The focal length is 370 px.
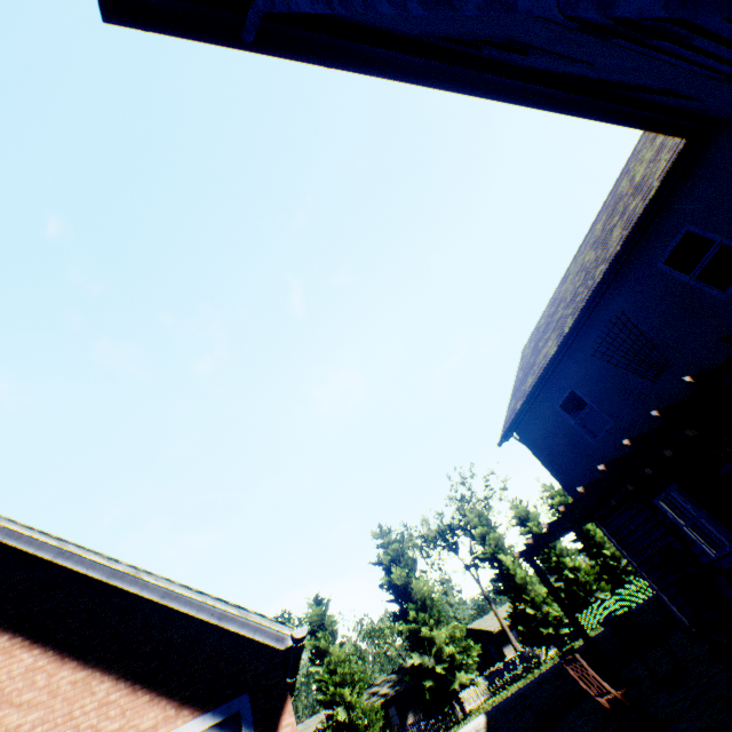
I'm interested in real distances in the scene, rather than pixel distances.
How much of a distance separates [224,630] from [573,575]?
3773 cm

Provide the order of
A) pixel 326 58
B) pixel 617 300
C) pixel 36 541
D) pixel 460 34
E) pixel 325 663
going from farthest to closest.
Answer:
pixel 325 663
pixel 617 300
pixel 36 541
pixel 326 58
pixel 460 34

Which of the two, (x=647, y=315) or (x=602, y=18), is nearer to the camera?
(x=602, y=18)

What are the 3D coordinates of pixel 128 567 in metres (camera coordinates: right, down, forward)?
(-4.14, 3.52, 6.39)

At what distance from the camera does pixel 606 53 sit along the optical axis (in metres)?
2.43

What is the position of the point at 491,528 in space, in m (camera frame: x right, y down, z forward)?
(12.12, 15.77, 35.41)

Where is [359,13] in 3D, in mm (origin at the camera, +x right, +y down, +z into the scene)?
(-31, -1715, 1779)

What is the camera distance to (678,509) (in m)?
9.46

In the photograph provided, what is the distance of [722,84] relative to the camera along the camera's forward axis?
105 inches

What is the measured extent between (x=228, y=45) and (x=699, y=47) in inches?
162

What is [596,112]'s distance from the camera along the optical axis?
6.18 metres

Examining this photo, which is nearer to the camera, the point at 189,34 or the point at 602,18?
the point at 602,18

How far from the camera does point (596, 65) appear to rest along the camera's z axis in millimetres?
3217

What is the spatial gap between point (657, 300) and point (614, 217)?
3.89 m

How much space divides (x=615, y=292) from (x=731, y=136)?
12.0ft

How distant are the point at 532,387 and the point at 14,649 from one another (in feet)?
43.9

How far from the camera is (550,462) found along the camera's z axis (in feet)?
41.1

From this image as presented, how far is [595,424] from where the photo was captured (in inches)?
576

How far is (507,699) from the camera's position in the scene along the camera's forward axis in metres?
9.53

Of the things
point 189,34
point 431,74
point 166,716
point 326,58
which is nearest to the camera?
point 189,34

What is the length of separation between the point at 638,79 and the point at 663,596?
12.2 meters

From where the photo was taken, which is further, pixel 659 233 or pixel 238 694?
pixel 659 233

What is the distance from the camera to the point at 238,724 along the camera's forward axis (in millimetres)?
5629
